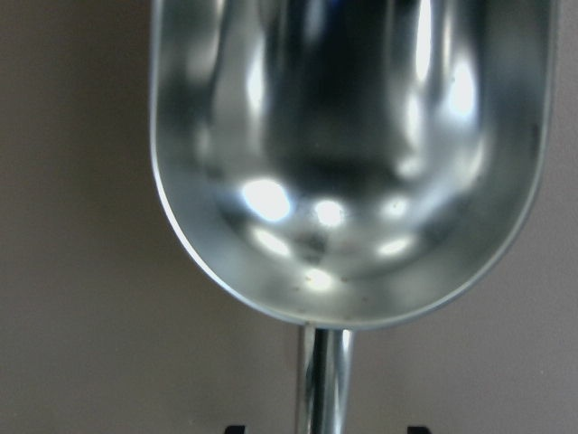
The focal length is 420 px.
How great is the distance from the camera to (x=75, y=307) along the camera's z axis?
0.19 m

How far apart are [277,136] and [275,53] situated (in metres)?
0.03

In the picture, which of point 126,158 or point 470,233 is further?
point 126,158

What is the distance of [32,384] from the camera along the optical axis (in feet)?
0.69

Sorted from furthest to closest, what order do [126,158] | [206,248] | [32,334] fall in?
[32,334]
[126,158]
[206,248]

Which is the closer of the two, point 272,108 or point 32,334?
point 272,108

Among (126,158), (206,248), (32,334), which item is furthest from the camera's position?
(32,334)

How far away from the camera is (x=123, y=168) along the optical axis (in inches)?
6.13

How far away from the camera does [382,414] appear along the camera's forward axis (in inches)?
8.00

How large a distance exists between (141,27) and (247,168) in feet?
0.19

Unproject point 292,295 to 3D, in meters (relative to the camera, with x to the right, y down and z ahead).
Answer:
(0.001, 0.022, 0.118)

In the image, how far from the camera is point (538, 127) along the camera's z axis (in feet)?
0.42

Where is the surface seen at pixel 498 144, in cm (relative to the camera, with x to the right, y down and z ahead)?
(6.5, -2.2, 12.9)

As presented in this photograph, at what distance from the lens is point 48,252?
0.573ft

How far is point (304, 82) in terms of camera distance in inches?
5.06

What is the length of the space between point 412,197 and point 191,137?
69mm

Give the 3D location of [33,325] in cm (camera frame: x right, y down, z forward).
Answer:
(-11.8, 5.1, 19.3)

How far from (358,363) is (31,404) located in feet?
0.56

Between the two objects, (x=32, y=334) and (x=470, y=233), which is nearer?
(x=470, y=233)

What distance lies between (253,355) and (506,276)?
113mm

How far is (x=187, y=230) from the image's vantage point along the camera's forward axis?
11.7cm

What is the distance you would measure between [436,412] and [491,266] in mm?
107

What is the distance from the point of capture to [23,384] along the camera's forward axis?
0.690 ft
